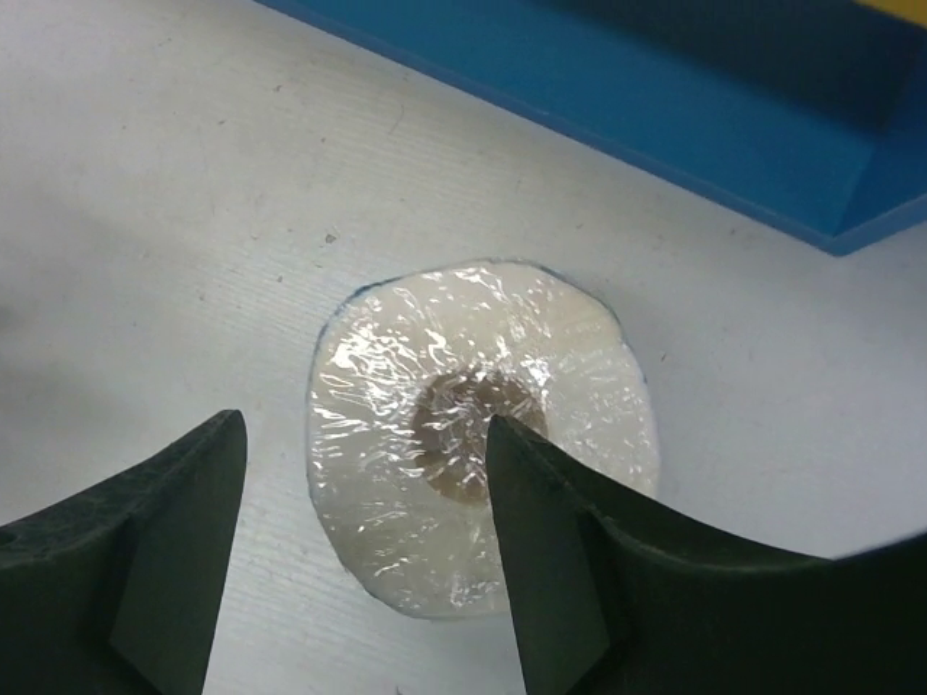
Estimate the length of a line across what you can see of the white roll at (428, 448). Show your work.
True size: about 8.9 cm
Opposite edges: (307, 473), (649, 404)
Size in the image = sqrt((649 - 307)^2 + (473 - 404)^2) = 349 px
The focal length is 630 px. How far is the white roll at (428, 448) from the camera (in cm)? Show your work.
Depth = focal length * true size / size in the image = 630 * 8.9 / 349 = 16.1 cm
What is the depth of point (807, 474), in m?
0.277
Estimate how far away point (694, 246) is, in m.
0.295
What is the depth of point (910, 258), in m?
0.285
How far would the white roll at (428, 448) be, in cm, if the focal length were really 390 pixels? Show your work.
Depth = focal length * true size / size in the image = 390 * 8.9 / 349 = 9.9 cm
